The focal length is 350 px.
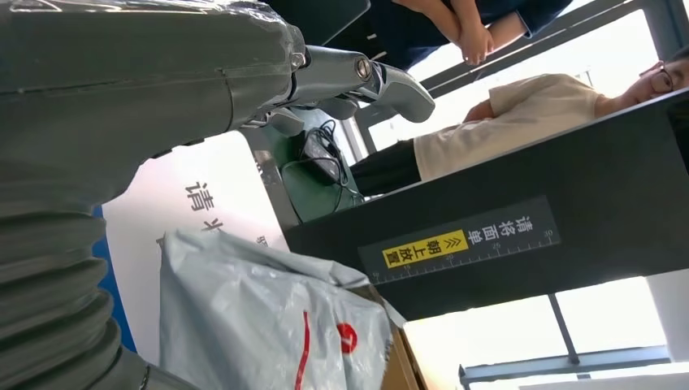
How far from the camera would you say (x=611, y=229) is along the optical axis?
12.09 inches

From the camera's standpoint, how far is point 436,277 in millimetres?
374

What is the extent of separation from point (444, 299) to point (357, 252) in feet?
0.353

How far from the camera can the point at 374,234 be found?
15.51 inches

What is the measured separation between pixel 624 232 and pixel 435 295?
0.596ft

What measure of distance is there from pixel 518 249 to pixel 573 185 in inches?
3.00

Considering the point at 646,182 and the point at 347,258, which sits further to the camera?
the point at 347,258

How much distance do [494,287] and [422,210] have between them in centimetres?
10.5

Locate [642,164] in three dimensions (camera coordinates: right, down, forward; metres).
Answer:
(0.251, -0.028, 0.293)

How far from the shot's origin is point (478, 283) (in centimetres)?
35.9

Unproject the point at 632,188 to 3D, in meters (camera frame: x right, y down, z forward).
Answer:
(0.246, -0.008, 0.298)

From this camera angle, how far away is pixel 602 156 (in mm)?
303

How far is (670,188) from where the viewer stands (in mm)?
288

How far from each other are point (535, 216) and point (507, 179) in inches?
1.68

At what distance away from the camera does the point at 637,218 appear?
0.299 meters

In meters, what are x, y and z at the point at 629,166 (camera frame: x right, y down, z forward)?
(0.242, -0.027, 0.296)

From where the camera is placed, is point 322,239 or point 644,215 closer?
point 644,215

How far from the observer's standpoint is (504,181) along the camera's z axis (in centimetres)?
33.5

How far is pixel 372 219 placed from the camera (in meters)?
0.393

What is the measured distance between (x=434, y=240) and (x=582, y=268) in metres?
0.136
